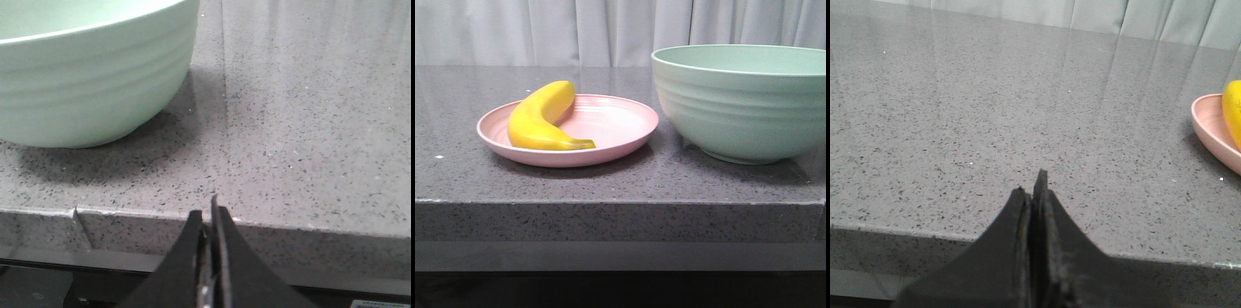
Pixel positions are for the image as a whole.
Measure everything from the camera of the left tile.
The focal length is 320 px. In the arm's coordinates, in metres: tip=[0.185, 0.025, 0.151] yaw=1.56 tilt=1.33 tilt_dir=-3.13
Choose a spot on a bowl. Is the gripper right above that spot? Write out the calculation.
Bowl: pixel (89, 83)
Spot straight below the gripper: (220, 298)
Gap right in the image ~ -0.059 m
Gap up in the image ~ 0.074 m
Image right, in the arm's axes = (cos(yaw), sin(yaw)) = (cos(1.56), sin(1.56)) = (0.011, 1.000)
Image up, in the arm's axes = (-sin(yaw), cos(yaw)) = (-1.000, 0.011)
Move = gap right * image right + gap up * image up = -0.059 * (0.011, 1.000) + 0.074 * (-1.000, 0.011) = (-0.075, -0.058) m
Goal = tip + move = (0.185, 0.025) + (-0.075, -0.058) = (0.110, -0.033) m
Length of the move = sqrt((-0.075)**2 + (-0.058)**2) = 0.095 m
Lined up (within 0.02 m)? 0.095 >= 0.02, so no
